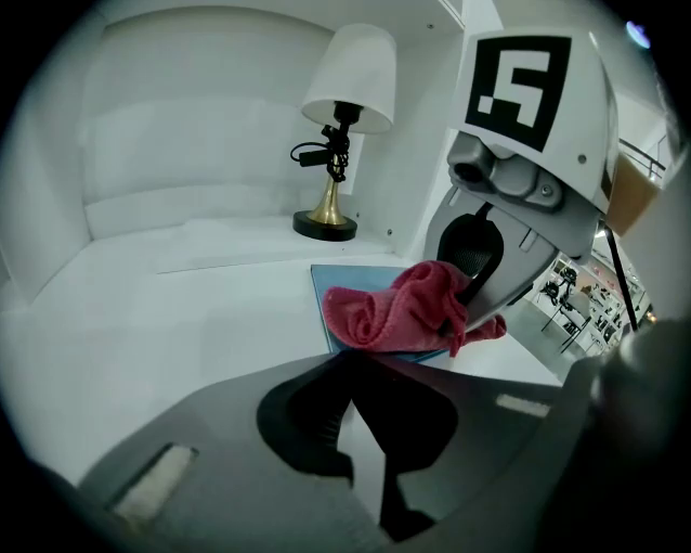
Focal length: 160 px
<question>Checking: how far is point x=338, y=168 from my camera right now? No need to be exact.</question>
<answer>26 cm</answer>
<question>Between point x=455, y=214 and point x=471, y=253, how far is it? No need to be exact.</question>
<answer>3 cm</answer>
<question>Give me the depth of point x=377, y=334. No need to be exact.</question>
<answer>9 cm</answer>
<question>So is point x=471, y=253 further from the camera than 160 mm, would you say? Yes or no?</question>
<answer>No</answer>
